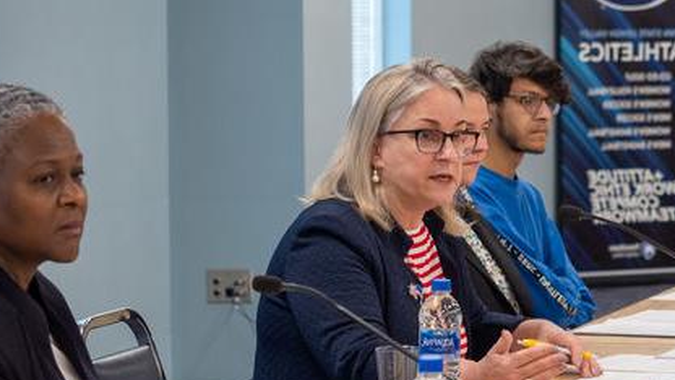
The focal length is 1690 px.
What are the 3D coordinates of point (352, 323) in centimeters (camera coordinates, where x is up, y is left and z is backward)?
(-25, -3, -319)

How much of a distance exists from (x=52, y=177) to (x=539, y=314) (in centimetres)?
197

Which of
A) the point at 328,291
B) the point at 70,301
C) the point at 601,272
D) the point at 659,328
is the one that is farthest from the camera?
the point at 601,272

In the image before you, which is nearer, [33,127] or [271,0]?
[33,127]

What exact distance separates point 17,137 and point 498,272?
180cm

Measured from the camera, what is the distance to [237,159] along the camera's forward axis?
6469 mm

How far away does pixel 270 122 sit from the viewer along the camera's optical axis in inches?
255

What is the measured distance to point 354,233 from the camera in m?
3.34

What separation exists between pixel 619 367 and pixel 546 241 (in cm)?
142

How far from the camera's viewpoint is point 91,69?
5.79 m

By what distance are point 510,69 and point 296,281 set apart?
183 cm

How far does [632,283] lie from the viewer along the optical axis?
994 cm

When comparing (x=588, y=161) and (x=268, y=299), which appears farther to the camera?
(x=588, y=161)

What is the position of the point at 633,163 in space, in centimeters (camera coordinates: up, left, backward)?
(16, -175, -991)

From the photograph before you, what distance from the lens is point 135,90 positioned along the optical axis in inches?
243

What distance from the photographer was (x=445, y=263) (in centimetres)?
367

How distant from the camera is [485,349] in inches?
153

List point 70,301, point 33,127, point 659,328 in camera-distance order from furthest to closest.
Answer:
point 70,301, point 659,328, point 33,127

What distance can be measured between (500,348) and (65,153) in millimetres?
842

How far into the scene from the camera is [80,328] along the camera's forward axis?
3073 millimetres

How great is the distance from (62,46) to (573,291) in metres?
1.96

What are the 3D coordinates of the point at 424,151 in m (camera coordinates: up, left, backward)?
(0.08, -0.18, -3.50)

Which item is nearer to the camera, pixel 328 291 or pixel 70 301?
pixel 328 291
